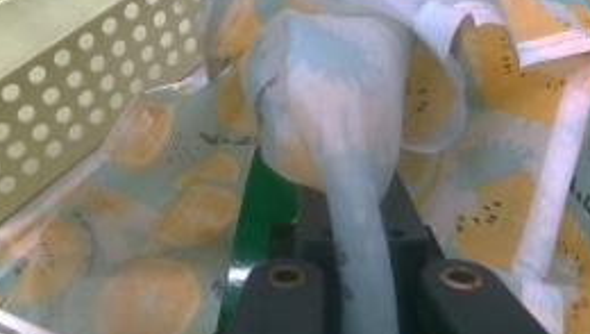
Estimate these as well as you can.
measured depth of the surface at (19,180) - 27 centimeters.
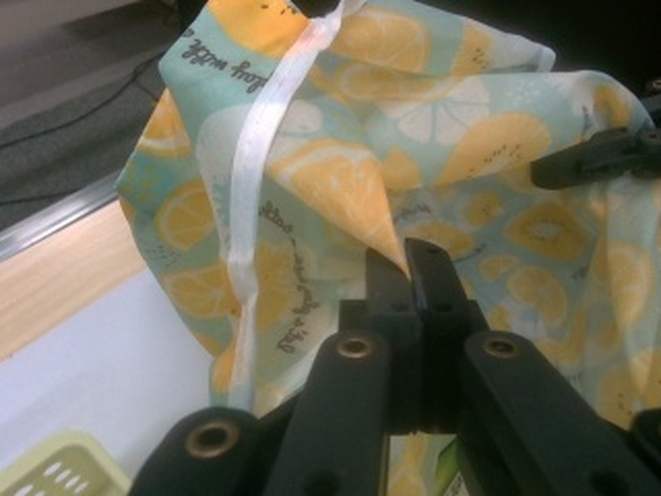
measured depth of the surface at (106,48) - 171 centimeters.
